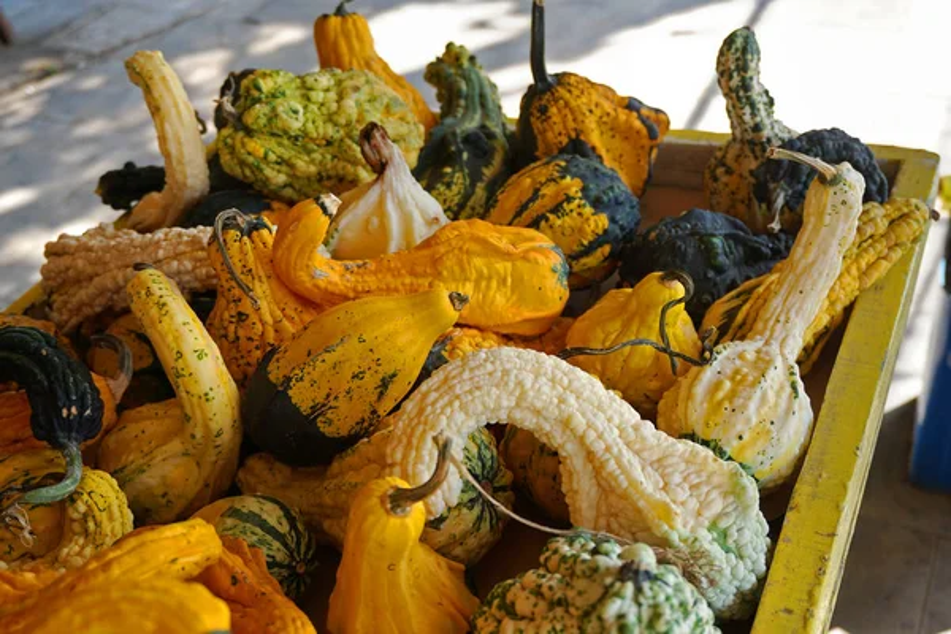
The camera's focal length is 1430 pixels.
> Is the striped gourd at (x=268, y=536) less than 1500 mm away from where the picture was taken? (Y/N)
Y
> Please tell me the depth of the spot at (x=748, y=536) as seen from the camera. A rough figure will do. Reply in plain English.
Roughly 674 mm from the viewpoint.
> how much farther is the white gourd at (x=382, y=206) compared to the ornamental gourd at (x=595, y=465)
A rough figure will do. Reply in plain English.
That's about 161 mm.
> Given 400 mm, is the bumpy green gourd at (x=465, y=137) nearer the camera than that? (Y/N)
N
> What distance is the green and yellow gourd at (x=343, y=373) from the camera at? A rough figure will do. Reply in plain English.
717 mm, roughly.
